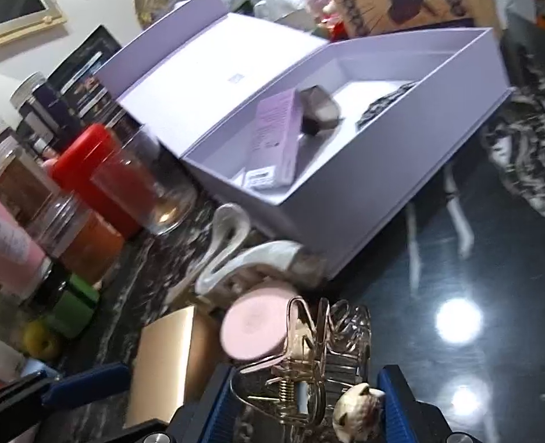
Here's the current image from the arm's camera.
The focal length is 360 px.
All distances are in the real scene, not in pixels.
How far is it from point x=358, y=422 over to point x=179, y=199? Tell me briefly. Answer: That's roughly 13.3 inches.
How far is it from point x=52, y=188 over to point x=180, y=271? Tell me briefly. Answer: That's roughly 9.0 inches.
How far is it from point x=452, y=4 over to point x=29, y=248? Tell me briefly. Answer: That's roughly 19.9 inches.
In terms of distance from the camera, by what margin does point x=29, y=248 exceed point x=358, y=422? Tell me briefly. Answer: I'd say 10.0 inches.
